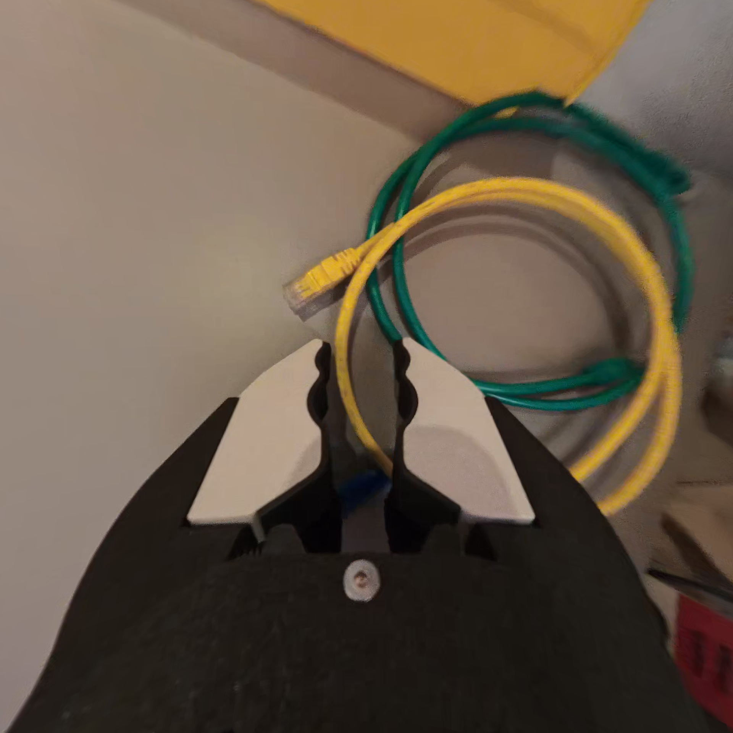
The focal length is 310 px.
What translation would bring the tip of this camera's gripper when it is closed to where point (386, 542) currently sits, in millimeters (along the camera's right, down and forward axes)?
(12, 100, 14)

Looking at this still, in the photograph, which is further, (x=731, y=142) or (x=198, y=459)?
(x=731, y=142)

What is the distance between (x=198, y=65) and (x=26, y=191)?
0.327 ft

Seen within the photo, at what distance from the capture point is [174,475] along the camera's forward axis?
2.74 inches

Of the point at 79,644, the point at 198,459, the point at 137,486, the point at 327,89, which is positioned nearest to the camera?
the point at 79,644

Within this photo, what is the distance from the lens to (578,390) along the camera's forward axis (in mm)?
177

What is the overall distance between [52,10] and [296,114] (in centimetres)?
11.6

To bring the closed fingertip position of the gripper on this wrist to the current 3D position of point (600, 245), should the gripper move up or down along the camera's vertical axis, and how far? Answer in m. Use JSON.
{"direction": "up", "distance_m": 0.062}

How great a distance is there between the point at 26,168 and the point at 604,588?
246 millimetres

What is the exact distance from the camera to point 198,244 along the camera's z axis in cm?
14.9

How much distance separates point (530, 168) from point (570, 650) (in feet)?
0.711

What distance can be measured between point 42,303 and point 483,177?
9.00 inches

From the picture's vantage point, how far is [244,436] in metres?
0.080

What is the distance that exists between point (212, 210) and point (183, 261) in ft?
0.095

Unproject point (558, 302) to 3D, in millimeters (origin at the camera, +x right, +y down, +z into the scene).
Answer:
(111, -37, 178)

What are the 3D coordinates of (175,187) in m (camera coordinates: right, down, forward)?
(-0.092, -0.086, 0.148)

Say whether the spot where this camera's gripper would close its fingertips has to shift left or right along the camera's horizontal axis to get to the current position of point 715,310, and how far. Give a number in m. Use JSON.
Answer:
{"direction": "right", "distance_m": 0.223}

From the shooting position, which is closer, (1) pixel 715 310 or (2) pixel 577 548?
(2) pixel 577 548

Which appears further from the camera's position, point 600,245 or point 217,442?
point 600,245

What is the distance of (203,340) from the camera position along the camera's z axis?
0.483ft

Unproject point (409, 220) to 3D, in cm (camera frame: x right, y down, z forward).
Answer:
(2.0, -6.8, 14.3)

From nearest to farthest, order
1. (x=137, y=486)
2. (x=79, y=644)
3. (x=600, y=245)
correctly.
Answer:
(x=79, y=644)
(x=137, y=486)
(x=600, y=245)

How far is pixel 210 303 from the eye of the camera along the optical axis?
148 mm

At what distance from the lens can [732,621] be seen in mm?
177

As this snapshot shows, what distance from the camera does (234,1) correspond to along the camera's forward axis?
0.511ft

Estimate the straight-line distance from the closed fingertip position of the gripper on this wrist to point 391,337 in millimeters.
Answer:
20

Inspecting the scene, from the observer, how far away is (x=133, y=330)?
0.143m
